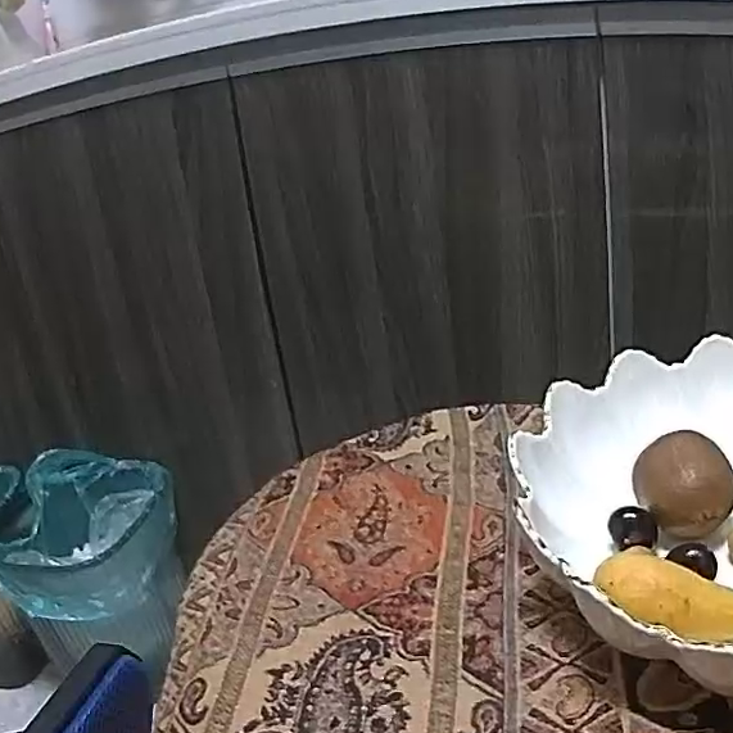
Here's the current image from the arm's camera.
What does the brown round fruit at x=687, y=483 measure across? Round it. From the image, the width of the brown round fruit at x=687, y=483 is estimated at 0.06 m.
the depth at the brown round fruit at x=687, y=483? Round it. The estimated depth of the brown round fruit at x=687, y=483 from the camera is 0.40 m.
